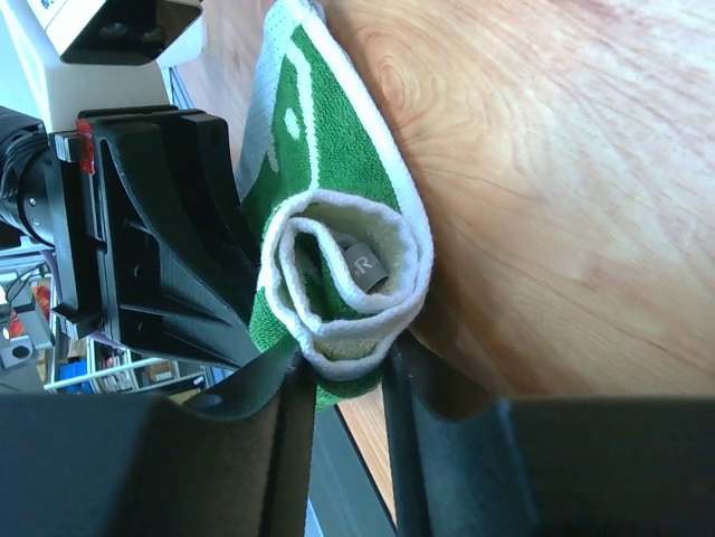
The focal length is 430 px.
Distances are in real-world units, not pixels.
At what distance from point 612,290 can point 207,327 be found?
161 mm

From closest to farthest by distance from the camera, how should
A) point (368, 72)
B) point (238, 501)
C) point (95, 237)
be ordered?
point (238, 501)
point (368, 72)
point (95, 237)

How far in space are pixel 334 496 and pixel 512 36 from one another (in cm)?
25.4

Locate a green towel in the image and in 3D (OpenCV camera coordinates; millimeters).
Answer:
(346, 279), at (-2, 3, 116)

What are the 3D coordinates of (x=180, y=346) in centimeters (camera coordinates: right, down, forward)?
(-8.0, 3.7, 20.1)

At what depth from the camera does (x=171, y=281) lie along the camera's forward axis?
0.189m

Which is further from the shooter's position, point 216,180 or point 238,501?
point 216,180

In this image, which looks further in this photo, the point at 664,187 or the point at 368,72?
the point at 368,72

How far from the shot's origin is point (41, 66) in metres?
0.152

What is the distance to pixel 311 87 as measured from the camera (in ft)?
0.494

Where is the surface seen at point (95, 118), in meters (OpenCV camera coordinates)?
(-0.098, -0.057, 0.164)

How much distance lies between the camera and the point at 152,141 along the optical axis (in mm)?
165

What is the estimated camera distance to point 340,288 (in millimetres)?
116

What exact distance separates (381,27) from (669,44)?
3.37 inches

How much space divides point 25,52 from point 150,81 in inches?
1.77

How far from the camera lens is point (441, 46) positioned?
4.20 inches

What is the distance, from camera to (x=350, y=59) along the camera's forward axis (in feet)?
0.490

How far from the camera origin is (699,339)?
0.216 feet
